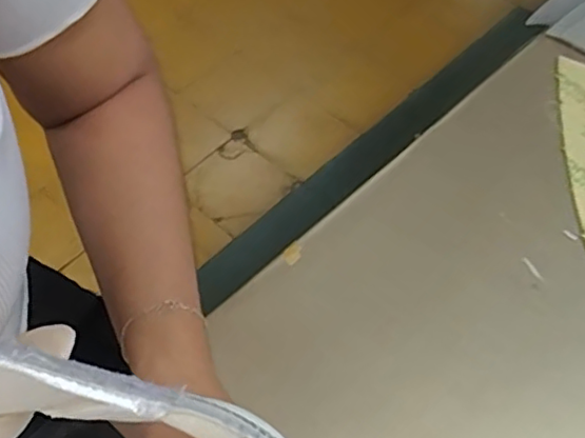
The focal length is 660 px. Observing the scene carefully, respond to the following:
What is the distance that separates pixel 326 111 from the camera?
157.5 cm

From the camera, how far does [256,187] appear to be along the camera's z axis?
1417 millimetres

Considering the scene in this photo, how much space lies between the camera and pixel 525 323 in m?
0.416

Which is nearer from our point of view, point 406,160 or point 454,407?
point 454,407

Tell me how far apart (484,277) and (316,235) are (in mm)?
107

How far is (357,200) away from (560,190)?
0.136 meters

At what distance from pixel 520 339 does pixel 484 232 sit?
0.266 ft

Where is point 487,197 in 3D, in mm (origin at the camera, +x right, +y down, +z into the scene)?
(128, -12, 479)

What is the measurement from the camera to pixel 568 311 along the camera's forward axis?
0.426 m

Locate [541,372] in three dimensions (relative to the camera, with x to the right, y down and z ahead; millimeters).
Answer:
(138, 89, 396)

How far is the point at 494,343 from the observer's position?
0.404 meters

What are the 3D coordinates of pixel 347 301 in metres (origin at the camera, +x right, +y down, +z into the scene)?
(0.032, 0.052, 0.411)

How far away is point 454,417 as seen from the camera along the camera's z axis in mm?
373

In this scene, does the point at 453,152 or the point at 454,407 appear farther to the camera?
the point at 453,152

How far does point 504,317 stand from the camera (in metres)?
0.417

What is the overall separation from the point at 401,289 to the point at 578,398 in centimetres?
11.2

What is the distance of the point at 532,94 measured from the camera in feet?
1.785

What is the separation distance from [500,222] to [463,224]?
0.077ft

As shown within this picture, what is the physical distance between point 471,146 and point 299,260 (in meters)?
0.169

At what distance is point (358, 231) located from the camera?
453 millimetres
